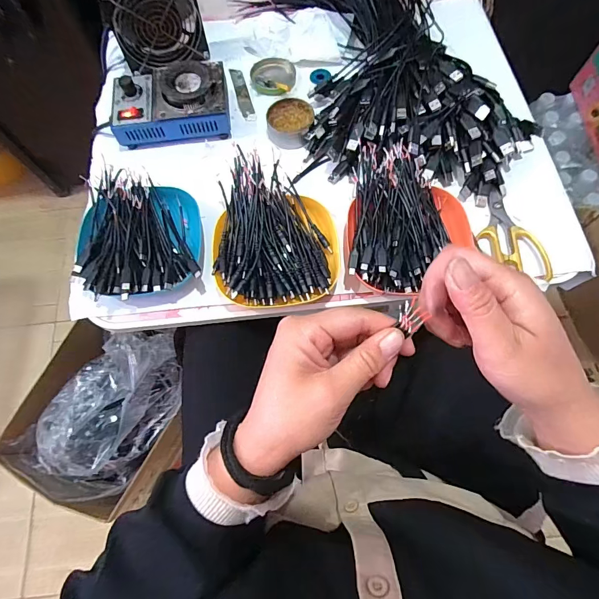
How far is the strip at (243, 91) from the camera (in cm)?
55.2
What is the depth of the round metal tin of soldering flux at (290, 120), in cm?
51.3
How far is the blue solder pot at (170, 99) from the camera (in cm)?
51.0
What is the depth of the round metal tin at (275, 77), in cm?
56.3
